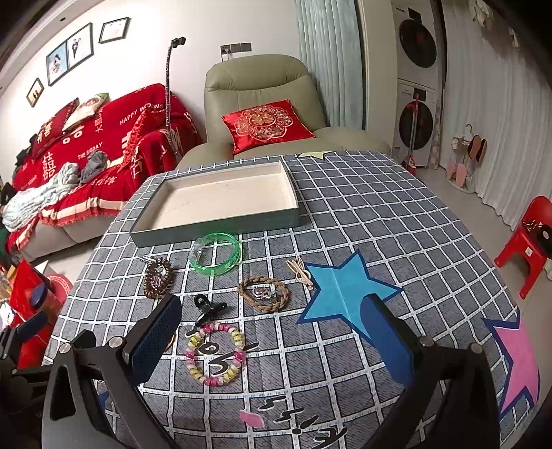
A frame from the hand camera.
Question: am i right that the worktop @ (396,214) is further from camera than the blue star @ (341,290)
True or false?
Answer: true

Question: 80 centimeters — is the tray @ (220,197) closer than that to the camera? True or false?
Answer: true

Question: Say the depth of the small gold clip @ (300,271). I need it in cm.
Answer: The camera is 26.3 centimeters from the small gold clip @ (300,271).

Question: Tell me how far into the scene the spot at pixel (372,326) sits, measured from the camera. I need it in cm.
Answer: Estimated at 8.7 centimeters.

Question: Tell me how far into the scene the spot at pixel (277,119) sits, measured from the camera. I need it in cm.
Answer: 100.0 centimeters, roughly.

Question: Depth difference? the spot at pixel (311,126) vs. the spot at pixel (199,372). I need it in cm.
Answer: The spot at pixel (311,126) sits 105.3 centimeters further back.

